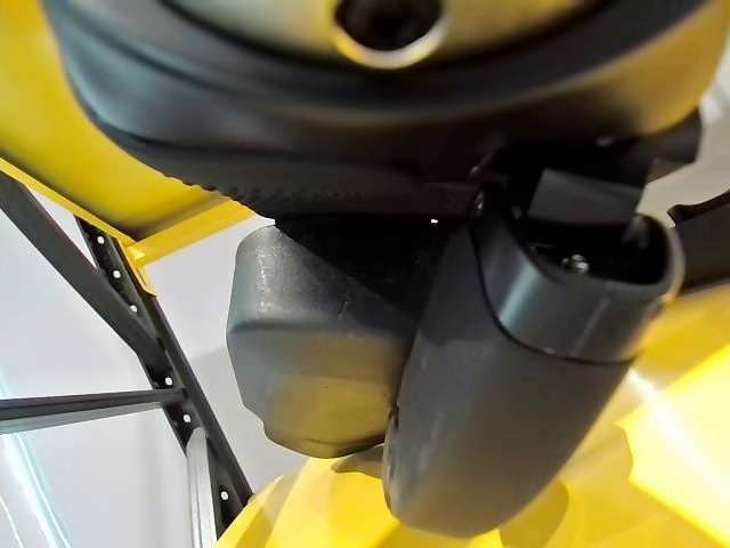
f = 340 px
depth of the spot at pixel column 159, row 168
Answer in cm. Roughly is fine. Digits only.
6
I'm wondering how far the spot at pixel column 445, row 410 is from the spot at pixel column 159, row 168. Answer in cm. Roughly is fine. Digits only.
7
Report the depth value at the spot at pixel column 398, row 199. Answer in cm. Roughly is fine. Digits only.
7
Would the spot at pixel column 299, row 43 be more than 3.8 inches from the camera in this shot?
No.
